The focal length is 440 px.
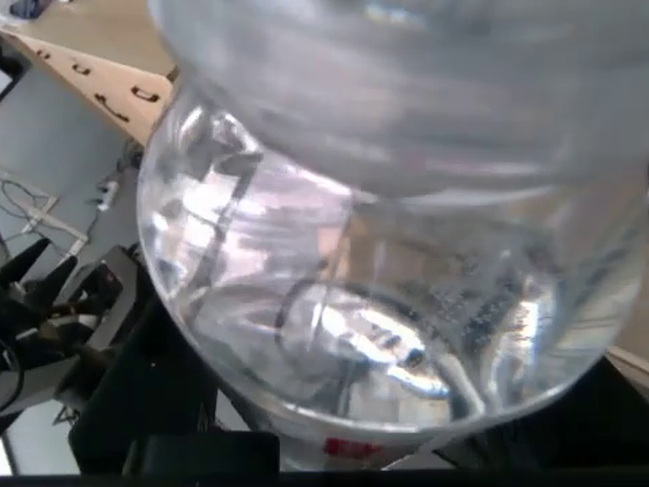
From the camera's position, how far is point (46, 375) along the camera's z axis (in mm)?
507

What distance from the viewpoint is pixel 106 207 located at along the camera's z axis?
211.8 centimetres

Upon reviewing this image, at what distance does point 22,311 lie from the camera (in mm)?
494

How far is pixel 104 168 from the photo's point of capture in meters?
2.281

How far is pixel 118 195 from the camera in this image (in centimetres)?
211.6

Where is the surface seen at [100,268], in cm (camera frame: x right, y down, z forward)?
(-86.0, 9.6, 164.7)

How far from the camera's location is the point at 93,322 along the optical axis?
5.129 ft

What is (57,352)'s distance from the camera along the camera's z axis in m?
0.521

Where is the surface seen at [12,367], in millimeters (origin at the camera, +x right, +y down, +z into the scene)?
(-358, 142, 483)

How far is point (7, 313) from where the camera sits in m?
0.483

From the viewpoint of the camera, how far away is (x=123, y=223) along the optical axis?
6.536 feet
